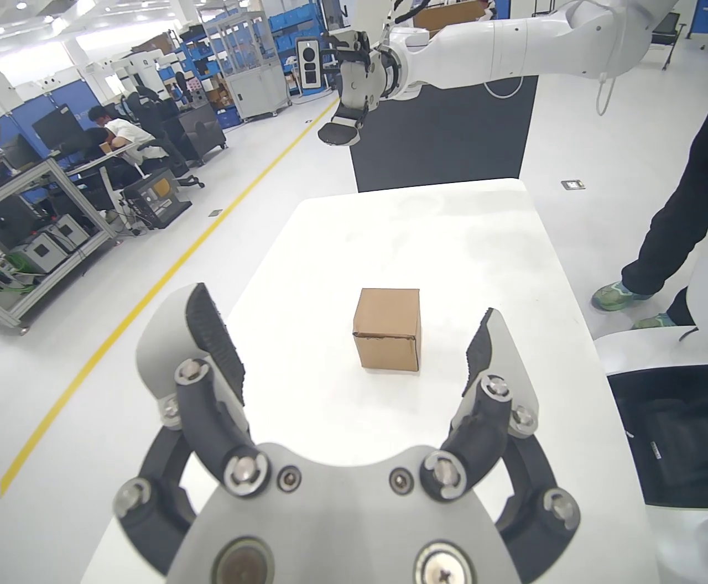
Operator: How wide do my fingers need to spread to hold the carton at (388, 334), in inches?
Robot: 3.3 in
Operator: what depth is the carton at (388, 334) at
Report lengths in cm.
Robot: 32.2 cm
